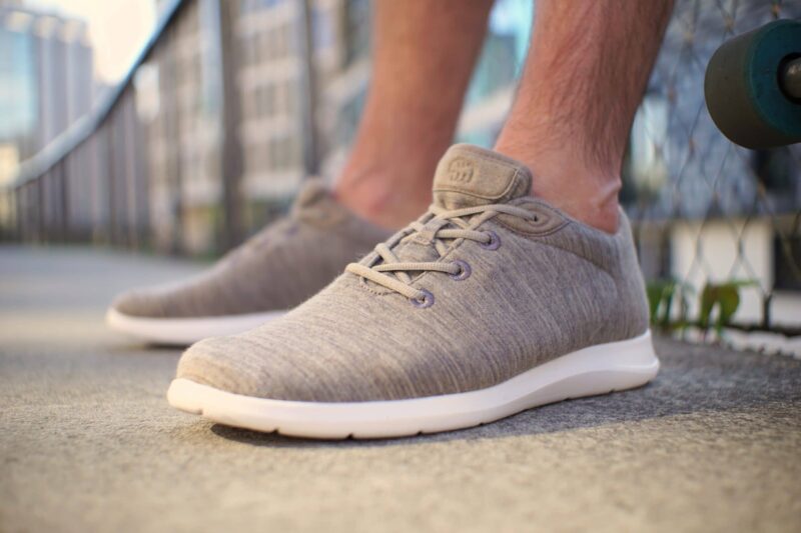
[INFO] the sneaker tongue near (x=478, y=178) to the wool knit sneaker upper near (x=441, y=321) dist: 3.7 inches.
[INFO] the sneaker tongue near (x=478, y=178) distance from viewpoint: 26.9 inches.
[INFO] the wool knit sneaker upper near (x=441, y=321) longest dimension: 10.5 inches.
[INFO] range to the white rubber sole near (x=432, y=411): 24.4 inches.
